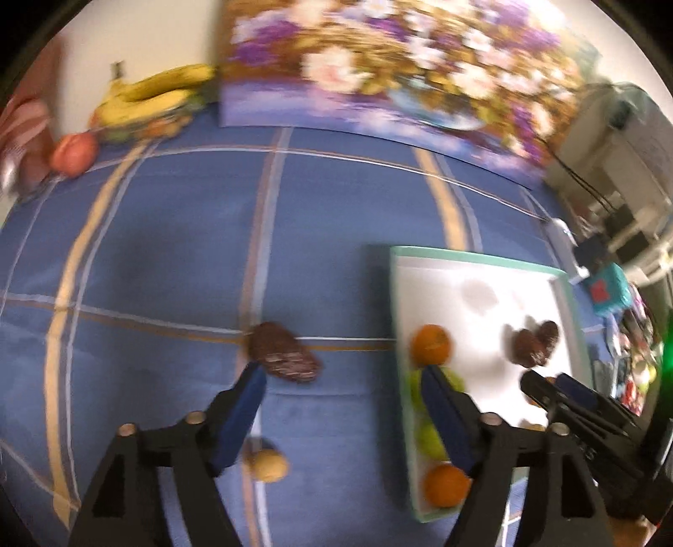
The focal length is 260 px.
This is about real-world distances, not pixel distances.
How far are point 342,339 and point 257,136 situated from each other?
0.927 feet

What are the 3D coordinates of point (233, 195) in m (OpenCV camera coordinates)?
(-0.111, -0.105, 0.239)

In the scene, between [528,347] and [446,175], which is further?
[446,175]

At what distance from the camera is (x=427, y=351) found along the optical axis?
0.186 m

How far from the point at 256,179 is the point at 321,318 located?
6.72 inches

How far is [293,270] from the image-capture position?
22.0 cm

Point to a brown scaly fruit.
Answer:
(285, 351)

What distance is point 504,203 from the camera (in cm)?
33.8

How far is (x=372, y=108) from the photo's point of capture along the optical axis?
0.291 metres

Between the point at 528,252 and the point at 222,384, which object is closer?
the point at 222,384

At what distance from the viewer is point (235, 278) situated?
8.15 inches

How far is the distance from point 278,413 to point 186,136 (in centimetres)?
37.4

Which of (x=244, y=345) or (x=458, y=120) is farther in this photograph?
(x=458, y=120)

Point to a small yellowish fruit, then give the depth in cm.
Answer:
(267, 463), 14.1 cm

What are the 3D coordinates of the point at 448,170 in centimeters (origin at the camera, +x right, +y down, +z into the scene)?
(16.4, -19.0, 33.3)

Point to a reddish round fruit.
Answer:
(73,154)

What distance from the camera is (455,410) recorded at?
79 mm

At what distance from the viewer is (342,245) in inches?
9.41

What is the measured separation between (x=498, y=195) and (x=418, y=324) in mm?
295

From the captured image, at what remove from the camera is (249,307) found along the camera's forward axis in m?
0.200
